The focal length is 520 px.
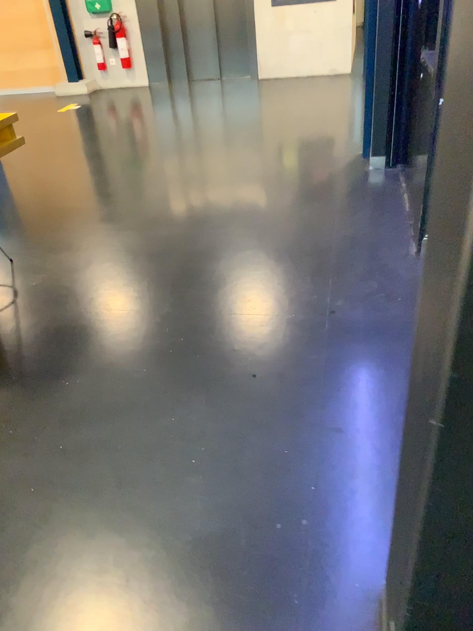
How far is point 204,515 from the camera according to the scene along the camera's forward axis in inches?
58.8

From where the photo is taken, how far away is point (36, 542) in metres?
1.47

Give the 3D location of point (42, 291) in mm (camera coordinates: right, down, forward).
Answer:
(-1002, -92, 2711)

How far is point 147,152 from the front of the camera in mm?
4523

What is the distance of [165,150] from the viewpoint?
4543 mm

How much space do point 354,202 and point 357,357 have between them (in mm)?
1535

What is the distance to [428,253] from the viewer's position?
25.9 inches

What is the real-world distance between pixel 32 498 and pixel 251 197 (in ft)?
7.92

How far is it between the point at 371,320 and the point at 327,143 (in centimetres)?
257

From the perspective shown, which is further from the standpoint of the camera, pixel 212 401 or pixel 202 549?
pixel 212 401

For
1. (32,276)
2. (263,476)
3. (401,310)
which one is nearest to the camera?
(263,476)

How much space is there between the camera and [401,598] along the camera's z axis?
0.90m

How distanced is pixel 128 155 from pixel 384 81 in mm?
2176

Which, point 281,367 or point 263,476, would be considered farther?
point 281,367

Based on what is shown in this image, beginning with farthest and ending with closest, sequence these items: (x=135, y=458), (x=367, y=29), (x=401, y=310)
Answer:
(x=367, y=29) → (x=401, y=310) → (x=135, y=458)

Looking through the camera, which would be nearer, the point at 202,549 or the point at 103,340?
the point at 202,549

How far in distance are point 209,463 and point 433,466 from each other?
1.10 m

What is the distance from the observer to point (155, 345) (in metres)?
2.21

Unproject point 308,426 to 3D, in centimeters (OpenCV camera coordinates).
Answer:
(24, 39, 175)

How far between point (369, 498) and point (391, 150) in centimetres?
295

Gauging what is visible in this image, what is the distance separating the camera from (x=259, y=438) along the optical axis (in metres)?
1.72

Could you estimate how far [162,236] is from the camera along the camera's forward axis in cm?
312

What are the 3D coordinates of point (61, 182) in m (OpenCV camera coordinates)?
(-1.38, -1.01, 4.17)
